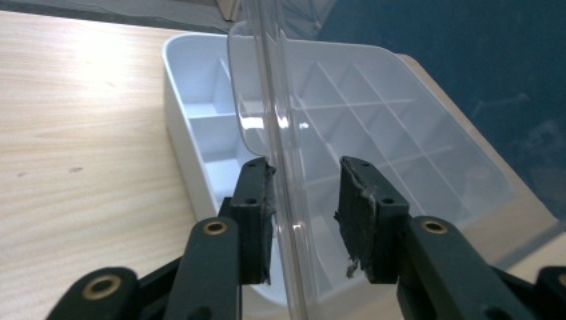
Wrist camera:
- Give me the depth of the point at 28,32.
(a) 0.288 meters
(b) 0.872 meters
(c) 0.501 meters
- a
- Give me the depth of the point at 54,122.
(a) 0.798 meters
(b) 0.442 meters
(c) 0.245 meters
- c
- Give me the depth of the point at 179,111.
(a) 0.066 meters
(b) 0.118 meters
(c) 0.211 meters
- c
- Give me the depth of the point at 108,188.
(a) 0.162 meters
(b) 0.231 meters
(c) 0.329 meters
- b
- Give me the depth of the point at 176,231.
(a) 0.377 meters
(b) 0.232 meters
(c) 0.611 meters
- b
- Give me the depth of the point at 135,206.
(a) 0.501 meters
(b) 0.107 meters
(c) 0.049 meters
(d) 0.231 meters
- d
